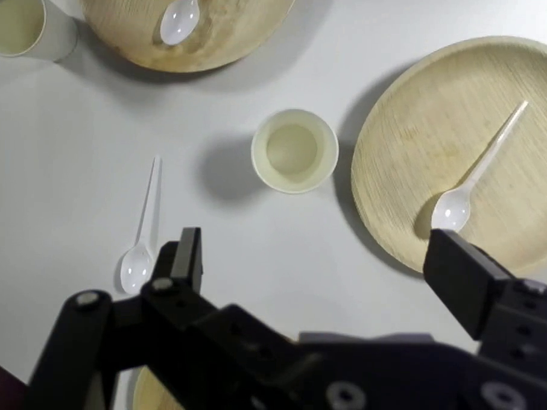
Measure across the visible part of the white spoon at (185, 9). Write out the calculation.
Real size ≈ 3.3 cm
Endpoints: (171, 3), (199, 16)
Size in pixels = √((199 - 171)² + (16 - 3)²) = 31 px
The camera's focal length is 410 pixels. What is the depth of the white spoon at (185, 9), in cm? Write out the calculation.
Depth = focal length × real size / size in pixels = 410 × 3.3 / 31 = 43.6 cm
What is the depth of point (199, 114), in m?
0.47
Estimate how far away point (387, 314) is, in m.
0.47
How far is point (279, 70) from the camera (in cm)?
45.0
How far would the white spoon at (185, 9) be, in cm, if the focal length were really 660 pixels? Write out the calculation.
Depth = focal length × real size / size in pixels = 660 × 3.3 / 31 = 70.3 cm
